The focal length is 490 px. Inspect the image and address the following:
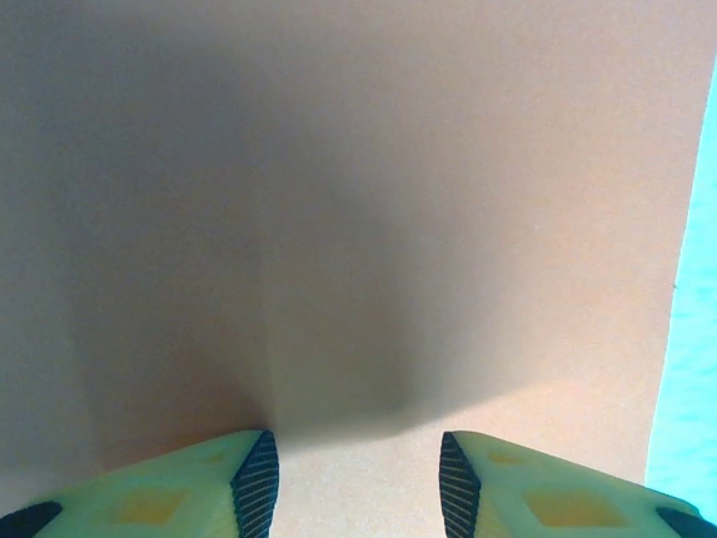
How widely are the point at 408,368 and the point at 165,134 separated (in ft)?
0.20

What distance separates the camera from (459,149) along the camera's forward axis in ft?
0.28

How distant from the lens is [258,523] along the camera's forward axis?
81 millimetres

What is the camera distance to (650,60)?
9.6 centimetres

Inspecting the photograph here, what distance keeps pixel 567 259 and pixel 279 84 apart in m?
0.07

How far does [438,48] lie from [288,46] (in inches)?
0.99

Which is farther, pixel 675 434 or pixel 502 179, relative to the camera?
pixel 675 434

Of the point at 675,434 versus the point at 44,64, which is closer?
the point at 44,64

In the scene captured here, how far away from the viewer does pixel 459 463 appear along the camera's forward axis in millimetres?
77

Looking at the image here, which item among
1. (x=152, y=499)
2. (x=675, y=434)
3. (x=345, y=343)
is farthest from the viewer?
(x=675, y=434)

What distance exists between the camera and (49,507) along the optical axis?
6.1 cm

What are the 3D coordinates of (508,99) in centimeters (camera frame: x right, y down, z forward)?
(2.7, -3.0, 8.7)

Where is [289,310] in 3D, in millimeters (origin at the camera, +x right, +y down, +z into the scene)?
(-12, 7, 84)

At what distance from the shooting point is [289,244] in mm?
81

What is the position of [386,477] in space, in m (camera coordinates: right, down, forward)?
(0.006, 0.043, 0.100)

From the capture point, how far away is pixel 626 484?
68mm

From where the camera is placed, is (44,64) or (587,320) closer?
(44,64)

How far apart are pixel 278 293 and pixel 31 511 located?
0.04 metres

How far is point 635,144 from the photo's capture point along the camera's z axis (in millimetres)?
100

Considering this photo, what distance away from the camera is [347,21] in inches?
2.96

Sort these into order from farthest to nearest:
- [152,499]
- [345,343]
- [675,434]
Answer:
[675,434]
[345,343]
[152,499]

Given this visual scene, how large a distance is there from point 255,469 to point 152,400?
0.82 inches

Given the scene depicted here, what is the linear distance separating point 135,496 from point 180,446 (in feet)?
0.06
